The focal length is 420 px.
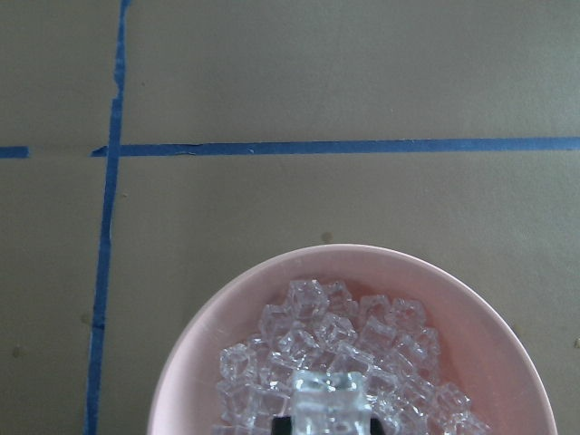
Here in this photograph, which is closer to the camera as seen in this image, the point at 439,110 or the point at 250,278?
the point at 250,278

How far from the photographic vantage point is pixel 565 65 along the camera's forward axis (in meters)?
0.341

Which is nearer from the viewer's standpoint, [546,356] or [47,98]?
[546,356]

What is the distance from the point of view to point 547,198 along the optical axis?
32.3 centimetres

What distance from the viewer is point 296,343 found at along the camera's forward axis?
0.267m

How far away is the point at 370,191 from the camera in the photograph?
0.330 metres

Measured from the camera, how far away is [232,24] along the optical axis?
36.1 centimetres

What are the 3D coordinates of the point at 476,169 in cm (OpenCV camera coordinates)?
(14.5, -3.6, 32.9)

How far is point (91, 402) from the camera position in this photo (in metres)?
0.311

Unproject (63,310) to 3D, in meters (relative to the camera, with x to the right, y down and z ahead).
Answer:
(-0.176, 0.073, 0.325)

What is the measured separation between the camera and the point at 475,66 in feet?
1.128

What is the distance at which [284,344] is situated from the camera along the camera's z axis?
26.8cm

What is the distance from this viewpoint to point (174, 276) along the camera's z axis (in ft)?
1.067

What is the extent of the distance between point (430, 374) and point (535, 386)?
7.1 cm

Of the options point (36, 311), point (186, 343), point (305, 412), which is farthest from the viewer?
point (36, 311)

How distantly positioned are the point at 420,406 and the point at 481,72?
26.2 centimetres

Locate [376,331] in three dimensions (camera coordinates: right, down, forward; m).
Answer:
(0.054, 0.073, 0.266)

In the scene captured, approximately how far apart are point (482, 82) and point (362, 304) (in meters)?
0.211

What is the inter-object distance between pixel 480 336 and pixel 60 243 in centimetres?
31.0

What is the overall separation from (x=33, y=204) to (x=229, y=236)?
16.5 centimetres

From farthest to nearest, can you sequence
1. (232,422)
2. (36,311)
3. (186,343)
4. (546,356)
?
(36,311), (546,356), (232,422), (186,343)

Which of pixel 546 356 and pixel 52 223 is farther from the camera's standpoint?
pixel 52 223

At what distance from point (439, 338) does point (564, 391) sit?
0.114 meters
